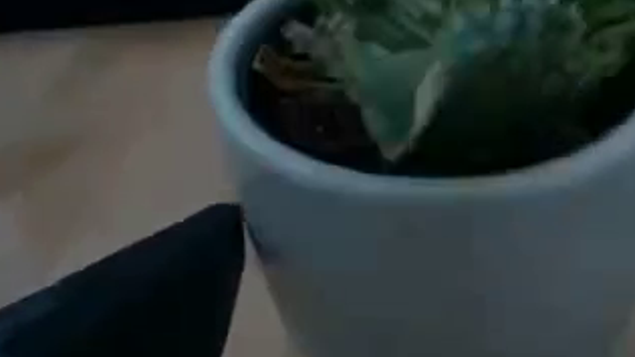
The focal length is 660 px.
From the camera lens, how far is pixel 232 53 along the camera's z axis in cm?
10.6

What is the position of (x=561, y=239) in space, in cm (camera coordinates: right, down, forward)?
(3.1, 0.8, 8.1)

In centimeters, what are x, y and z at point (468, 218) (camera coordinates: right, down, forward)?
(1.8, 0.5, 7.7)

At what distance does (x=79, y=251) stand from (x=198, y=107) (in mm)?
61

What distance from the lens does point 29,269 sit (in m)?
0.17

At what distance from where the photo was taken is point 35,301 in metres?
0.08

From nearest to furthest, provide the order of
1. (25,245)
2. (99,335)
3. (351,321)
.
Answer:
(99,335), (351,321), (25,245)

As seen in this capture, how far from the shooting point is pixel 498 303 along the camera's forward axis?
0.09 metres

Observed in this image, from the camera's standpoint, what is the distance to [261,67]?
0.355 feet

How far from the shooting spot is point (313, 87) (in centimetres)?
10.5

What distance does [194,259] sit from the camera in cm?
9.1

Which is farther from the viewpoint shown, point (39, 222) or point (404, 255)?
point (39, 222)

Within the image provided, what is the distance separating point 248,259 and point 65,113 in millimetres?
97

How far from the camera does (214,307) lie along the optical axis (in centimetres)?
9.9

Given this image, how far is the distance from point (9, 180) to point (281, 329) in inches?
4.03

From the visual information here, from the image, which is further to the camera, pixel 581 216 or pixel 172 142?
pixel 172 142

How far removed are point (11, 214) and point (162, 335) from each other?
0.405 feet
